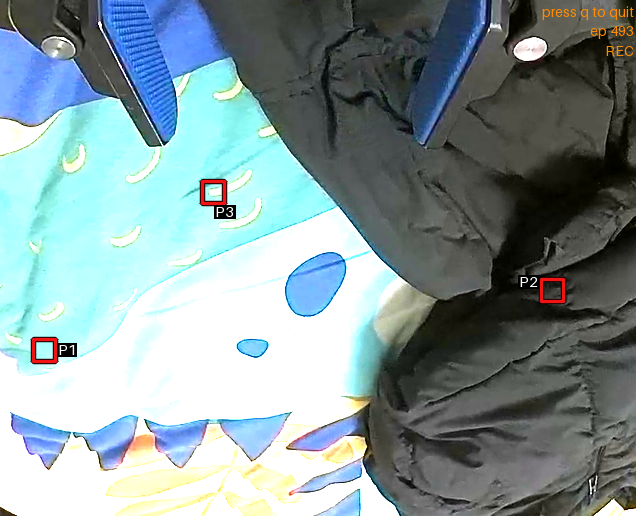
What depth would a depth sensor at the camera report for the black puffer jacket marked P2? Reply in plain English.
From where the picture was taken, the black puffer jacket marked P2 is about 22.9 cm away.

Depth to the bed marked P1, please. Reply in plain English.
The bed marked P1 sits 23.4 cm from the camera.

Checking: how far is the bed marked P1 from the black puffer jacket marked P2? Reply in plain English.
Measured point to point, the bed marked P1 and the black puffer jacket marked P2 are 29.2 cm apart.

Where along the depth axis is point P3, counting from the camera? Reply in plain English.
Point P3 lies at roughly 22.2 cm from the camera.

